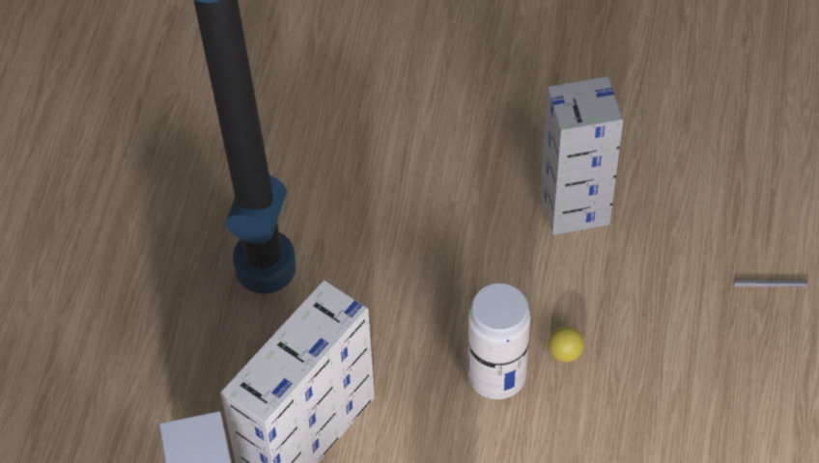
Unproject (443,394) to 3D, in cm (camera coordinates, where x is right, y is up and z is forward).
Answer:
(3.8, -17.9, 210.7)

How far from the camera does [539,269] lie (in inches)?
86.33

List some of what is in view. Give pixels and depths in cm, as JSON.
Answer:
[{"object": "ball", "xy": [566, 343], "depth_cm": 209.6}]

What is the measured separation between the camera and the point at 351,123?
2.311 metres

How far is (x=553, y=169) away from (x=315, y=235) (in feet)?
0.967

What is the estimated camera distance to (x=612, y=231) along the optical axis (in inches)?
87.36

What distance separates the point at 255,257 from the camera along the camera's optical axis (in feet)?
7.026

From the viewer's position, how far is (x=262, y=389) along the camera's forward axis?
189.5 centimetres

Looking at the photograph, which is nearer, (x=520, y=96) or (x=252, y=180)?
(x=252, y=180)

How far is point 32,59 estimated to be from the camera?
237.4cm

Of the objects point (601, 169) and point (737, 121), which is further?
point (737, 121)

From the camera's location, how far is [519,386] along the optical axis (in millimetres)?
2091

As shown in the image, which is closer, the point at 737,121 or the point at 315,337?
the point at 315,337

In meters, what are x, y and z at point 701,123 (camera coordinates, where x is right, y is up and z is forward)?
(0.351, 0.129, 2.301)

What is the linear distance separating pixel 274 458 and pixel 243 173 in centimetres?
30.0

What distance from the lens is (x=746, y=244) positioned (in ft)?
7.238

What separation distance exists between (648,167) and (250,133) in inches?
21.52

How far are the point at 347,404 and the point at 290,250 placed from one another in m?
0.219
